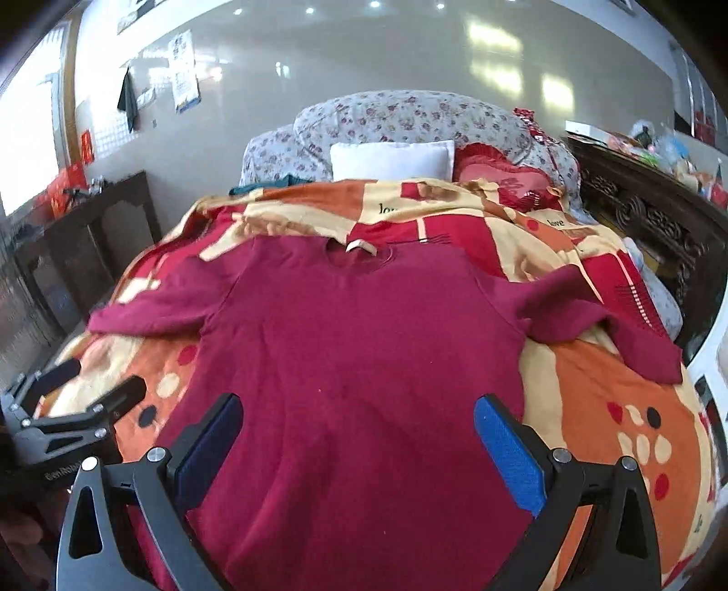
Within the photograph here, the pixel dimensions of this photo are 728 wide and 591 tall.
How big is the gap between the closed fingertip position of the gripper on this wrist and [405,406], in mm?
121

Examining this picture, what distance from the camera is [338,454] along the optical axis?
0.207 m

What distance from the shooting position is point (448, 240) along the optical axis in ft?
1.391

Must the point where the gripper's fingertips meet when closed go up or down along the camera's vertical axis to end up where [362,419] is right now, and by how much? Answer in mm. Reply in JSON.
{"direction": "down", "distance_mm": 56}

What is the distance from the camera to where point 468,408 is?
22.3 cm

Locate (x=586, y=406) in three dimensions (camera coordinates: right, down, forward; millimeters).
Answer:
(241, 99, 210)

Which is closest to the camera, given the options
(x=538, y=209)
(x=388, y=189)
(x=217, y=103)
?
(x=388, y=189)

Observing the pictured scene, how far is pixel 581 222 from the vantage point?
0.663 meters

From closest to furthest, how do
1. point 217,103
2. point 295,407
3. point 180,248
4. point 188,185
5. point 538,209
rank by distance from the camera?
1. point 295,407
2. point 180,248
3. point 538,209
4. point 217,103
5. point 188,185

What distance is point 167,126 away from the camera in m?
1.062

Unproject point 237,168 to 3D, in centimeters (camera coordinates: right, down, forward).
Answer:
(-63.9, -76.3, 122.9)

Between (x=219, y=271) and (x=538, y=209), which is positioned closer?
(x=219, y=271)

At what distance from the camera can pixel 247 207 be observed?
556 millimetres

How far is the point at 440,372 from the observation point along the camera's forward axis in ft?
0.822

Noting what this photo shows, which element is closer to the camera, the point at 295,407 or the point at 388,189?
the point at 295,407

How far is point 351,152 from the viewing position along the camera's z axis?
81.8 cm

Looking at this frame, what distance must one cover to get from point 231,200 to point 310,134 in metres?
0.474

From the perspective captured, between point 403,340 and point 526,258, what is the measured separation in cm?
31.5

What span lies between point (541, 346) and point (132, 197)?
204.6 centimetres

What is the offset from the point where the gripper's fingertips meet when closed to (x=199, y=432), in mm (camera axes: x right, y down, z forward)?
(-54, 3, -54)

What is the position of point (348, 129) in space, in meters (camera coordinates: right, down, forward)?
(-0.038, -0.646, 0.828)

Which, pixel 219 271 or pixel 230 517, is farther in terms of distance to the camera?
pixel 219 271

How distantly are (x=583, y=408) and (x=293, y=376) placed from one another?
309 mm

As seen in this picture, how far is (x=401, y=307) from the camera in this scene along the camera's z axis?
0.977ft

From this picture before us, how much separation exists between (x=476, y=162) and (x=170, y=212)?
1.754m

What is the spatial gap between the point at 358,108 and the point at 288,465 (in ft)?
3.411

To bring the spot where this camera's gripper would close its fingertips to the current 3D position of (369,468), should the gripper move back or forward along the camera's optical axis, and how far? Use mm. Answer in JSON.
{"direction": "forward", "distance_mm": 66}
